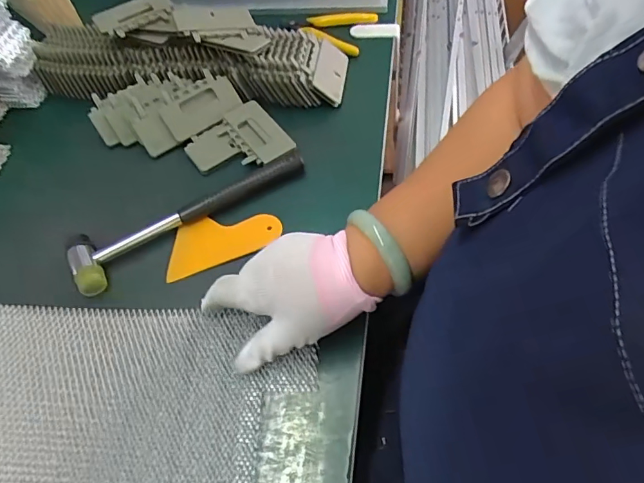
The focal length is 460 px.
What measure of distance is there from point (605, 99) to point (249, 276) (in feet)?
0.775

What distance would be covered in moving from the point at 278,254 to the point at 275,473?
0.153m

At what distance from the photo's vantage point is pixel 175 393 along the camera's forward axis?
1.166 feet

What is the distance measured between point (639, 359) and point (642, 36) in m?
0.124

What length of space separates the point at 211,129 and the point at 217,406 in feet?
0.958

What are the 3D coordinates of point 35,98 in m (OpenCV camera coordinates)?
(-0.351, -0.175, 0.561)

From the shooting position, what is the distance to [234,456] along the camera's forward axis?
329 mm

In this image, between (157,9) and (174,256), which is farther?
(157,9)

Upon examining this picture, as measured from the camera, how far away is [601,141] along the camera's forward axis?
0.180m

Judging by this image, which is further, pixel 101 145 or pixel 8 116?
pixel 8 116

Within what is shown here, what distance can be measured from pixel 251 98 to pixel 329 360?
30.8 cm

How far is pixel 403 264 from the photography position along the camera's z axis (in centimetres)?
33.1

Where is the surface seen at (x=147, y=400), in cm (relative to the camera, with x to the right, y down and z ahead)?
(-13.4, 12.3, 35.2)

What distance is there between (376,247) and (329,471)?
15.9cm

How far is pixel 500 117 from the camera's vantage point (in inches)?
13.57

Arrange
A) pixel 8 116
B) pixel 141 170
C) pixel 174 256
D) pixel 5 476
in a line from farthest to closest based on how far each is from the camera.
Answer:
1. pixel 8 116
2. pixel 141 170
3. pixel 174 256
4. pixel 5 476

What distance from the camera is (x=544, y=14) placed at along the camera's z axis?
253 millimetres

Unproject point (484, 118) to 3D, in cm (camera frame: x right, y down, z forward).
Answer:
(12.1, -9.2, 35.1)

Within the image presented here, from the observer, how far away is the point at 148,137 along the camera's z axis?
0.491m

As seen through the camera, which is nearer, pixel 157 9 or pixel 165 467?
pixel 165 467

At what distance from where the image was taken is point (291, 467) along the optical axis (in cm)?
32.2

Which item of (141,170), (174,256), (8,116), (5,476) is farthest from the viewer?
(8,116)

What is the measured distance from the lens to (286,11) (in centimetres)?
62.9
